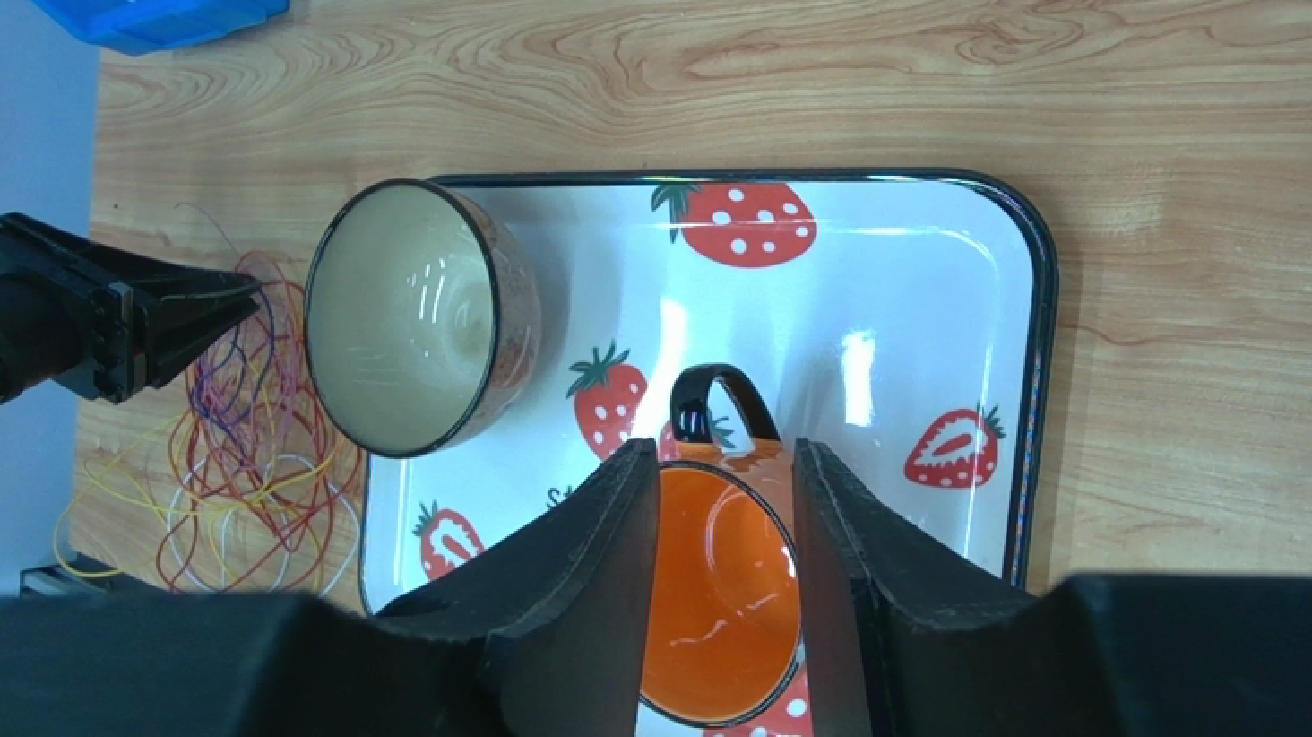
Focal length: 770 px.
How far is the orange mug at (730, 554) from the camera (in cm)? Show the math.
Physical span ≈ 12.5 cm
Edge pixels: (716, 725), (746, 376)
Span in pixels = √((746 − 716)² + (725 − 376)²) = 350 px
Distance from the camera = focal length × physical span ÷ span in pixels = 770 × 12.5 ÷ 350 = 27.5 cm
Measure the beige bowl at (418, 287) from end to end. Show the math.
Physical span ≈ 12.5 cm
Edge pixels: (422, 182), (422, 452)
Span in pixels = 452 − 182 = 270 px
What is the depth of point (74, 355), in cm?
40.7
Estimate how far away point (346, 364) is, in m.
0.389
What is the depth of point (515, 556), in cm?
8.9
